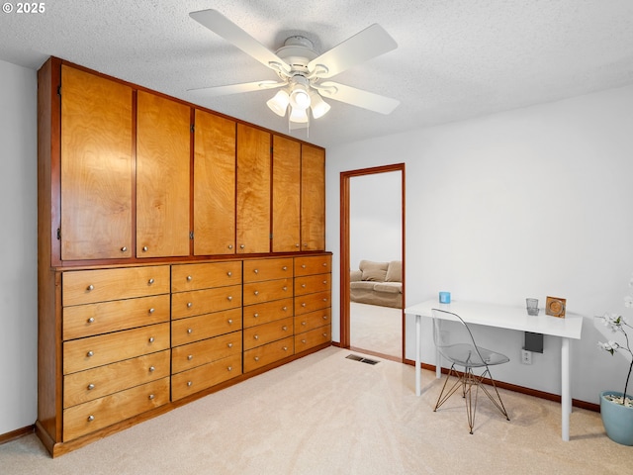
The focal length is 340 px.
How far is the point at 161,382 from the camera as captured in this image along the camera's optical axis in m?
2.55

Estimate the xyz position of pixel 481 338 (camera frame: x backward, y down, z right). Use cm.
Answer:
(-319, 95, 155)

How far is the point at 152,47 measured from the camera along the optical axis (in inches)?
80.5

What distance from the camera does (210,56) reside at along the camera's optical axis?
2137 millimetres

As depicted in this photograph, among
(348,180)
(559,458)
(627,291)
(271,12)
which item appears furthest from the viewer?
(348,180)

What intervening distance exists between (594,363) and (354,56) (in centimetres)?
290

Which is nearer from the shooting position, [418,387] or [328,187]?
[418,387]

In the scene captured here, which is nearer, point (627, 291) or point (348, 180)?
point (627, 291)

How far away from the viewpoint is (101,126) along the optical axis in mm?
2350

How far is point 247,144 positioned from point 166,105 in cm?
83

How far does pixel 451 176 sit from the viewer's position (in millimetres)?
3383

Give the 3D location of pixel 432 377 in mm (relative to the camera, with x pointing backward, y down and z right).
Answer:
(-3281, 1355, 1125)

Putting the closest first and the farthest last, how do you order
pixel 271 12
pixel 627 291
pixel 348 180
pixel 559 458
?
pixel 271 12 → pixel 559 458 → pixel 627 291 → pixel 348 180

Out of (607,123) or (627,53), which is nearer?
(627,53)

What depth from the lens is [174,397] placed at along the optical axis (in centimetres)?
263

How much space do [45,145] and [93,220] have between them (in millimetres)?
557

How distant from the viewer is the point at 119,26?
1836 millimetres

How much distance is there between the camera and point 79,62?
222 cm

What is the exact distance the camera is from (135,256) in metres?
2.54

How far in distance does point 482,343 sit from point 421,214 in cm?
137

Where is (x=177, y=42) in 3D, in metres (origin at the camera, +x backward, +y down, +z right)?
(-1.98, -1.14, -0.81)

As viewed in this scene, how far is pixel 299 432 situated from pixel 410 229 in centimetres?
225

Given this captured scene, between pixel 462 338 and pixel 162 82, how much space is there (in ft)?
11.2
